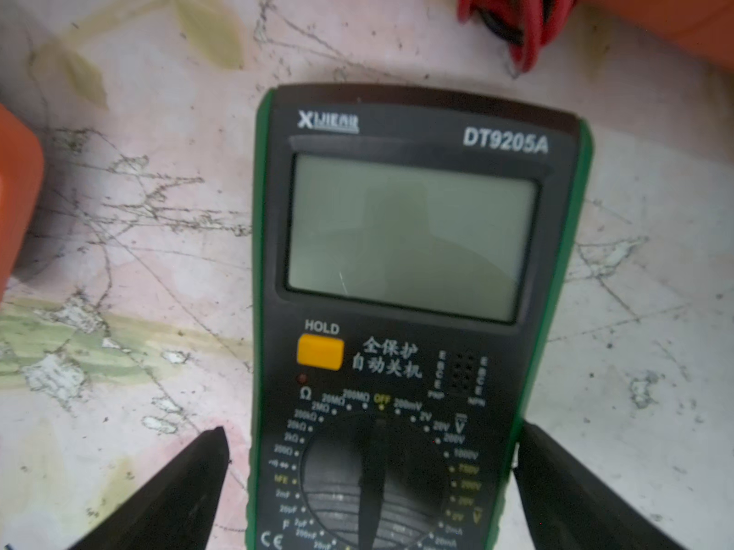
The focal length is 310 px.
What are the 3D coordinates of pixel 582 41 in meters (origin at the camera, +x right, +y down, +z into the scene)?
(0.064, -0.065, 0.091)

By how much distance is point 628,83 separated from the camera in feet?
0.302

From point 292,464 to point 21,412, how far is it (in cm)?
13.1

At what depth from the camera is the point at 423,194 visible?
0.078m

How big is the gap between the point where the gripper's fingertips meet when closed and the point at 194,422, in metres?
0.074

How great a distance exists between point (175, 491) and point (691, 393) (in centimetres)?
15.8

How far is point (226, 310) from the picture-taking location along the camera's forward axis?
115 millimetres

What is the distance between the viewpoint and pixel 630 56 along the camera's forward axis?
3.58 inches

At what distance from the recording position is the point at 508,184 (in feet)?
0.245

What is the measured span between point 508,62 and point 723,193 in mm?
76

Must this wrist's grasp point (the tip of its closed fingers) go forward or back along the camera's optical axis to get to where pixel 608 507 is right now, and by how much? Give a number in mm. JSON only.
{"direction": "back", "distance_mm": 31}

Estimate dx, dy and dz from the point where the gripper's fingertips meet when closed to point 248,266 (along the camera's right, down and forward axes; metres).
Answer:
(-0.043, -0.053, 0.015)

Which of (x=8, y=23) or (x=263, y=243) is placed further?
(x=8, y=23)

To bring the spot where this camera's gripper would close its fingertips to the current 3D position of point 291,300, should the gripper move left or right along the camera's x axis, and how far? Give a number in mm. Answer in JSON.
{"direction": "left", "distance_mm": 20}

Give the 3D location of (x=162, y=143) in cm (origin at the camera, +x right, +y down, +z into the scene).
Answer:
(-7.2, -4.3, 10.7)

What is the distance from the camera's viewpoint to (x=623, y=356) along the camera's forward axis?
0.342 ft

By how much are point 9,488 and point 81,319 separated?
88mm

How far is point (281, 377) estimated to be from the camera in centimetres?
8.7

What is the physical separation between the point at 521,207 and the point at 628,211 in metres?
0.050

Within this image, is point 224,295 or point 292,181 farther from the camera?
point 224,295

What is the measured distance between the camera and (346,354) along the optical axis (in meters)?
0.084

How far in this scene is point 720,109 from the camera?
91 mm

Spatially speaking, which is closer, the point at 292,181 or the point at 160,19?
the point at 292,181

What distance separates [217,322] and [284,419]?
0.048 m

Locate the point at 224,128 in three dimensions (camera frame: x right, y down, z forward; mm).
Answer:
(-49, -47, 104)
